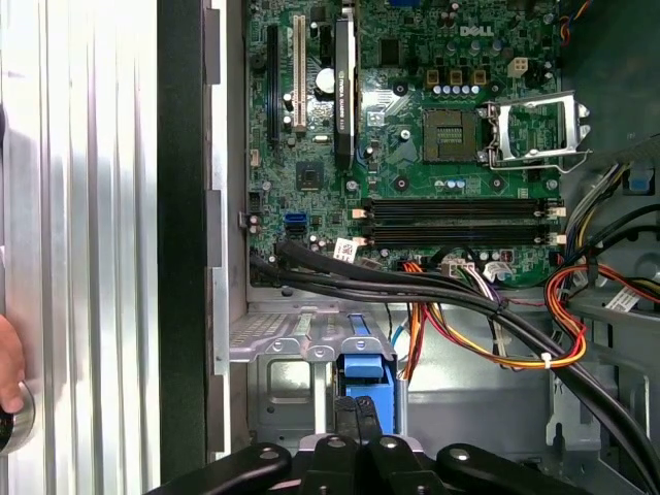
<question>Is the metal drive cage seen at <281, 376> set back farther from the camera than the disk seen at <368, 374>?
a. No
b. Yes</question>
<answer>b</answer>
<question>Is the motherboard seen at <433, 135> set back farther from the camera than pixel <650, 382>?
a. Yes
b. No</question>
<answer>a</answer>
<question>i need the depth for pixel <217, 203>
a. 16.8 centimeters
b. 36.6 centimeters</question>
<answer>a</answer>
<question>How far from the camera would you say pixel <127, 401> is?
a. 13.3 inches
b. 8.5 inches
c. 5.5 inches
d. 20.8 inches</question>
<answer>a</answer>
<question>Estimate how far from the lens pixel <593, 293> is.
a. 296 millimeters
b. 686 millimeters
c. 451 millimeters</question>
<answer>a</answer>
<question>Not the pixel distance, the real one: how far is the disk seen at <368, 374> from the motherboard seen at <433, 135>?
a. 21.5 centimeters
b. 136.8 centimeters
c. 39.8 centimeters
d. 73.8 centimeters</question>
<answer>a</answer>
